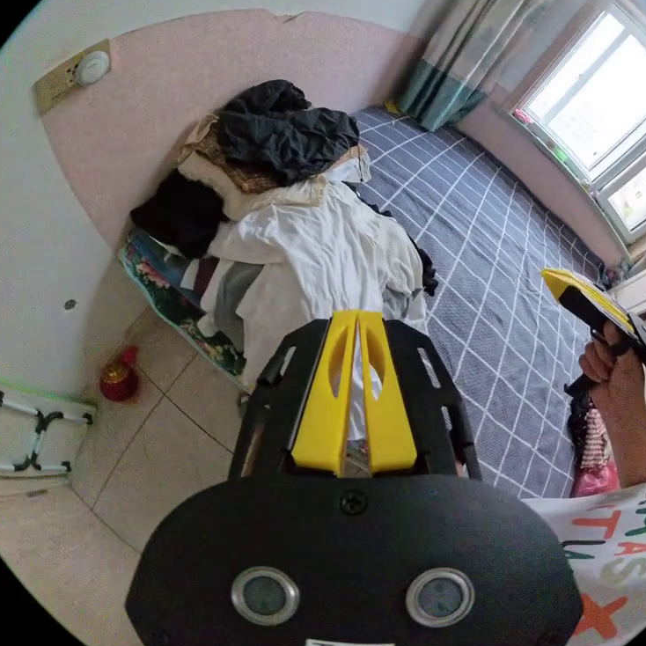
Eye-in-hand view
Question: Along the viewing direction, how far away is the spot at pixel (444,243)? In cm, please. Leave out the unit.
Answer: 90.3

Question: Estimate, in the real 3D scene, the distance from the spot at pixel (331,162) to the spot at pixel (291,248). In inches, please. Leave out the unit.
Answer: 13.9

